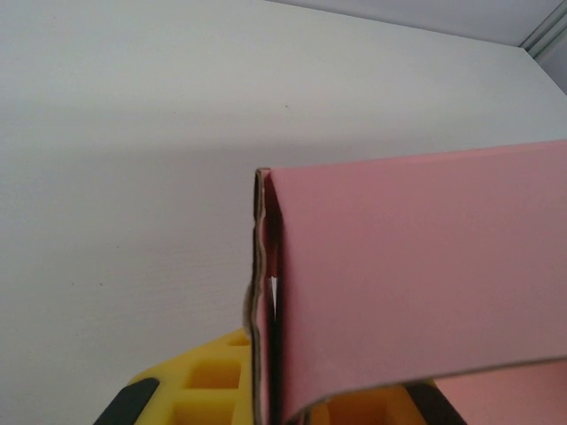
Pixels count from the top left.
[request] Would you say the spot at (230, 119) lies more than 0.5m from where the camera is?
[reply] No.
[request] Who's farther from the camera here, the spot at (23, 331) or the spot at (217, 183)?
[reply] The spot at (217, 183) lies farther out.
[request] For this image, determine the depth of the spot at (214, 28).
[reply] It's 0.336m away.
